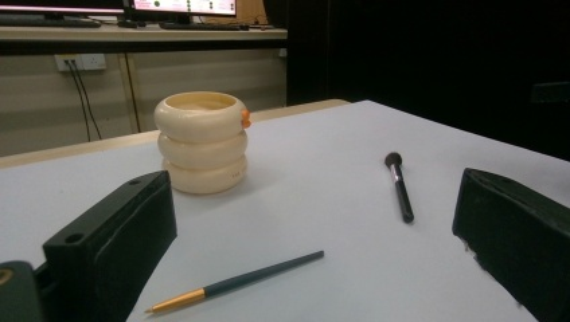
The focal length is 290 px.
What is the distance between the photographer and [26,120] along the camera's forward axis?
45.71 inches

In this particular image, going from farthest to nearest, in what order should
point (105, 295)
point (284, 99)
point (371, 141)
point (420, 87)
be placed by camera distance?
point (284, 99), point (420, 87), point (371, 141), point (105, 295)

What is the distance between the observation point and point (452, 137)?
1.814 ft

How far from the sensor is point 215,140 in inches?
12.16

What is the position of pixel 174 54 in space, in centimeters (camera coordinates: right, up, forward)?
(-56.5, 54.5, 147.8)

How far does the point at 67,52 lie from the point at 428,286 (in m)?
1.114

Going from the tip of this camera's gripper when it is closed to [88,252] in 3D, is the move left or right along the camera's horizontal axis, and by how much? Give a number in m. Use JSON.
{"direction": "left", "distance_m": 0.048}

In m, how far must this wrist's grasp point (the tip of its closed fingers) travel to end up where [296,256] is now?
0.168

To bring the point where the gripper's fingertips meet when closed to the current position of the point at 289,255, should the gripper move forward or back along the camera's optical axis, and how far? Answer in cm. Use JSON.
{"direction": "forward", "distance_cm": 15.0}

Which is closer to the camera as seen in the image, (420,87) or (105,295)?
(105,295)

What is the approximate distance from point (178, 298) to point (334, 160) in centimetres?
29.1

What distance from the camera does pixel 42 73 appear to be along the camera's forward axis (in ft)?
3.750

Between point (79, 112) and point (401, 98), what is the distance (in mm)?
1408

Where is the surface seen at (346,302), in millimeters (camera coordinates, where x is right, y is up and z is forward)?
(47, -109, 223)

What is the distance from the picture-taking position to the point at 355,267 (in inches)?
10.05

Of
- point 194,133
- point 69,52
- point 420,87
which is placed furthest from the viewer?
point 420,87

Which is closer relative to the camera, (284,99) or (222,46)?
(222,46)

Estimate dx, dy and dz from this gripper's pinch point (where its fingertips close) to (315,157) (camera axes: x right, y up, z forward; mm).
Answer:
(36, 13, 329)

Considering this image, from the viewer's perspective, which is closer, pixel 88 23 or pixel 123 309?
pixel 123 309

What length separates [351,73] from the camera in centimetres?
147.5

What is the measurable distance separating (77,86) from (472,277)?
149.8 centimetres

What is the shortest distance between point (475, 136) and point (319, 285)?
49.7 centimetres

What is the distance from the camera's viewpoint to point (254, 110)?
1.983 meters

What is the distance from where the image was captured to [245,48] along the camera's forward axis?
128.9cm

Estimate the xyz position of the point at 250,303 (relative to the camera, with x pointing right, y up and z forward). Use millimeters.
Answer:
(-26, -107, 217)

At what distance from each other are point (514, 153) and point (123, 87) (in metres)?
1.486

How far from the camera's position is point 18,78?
3.612ft
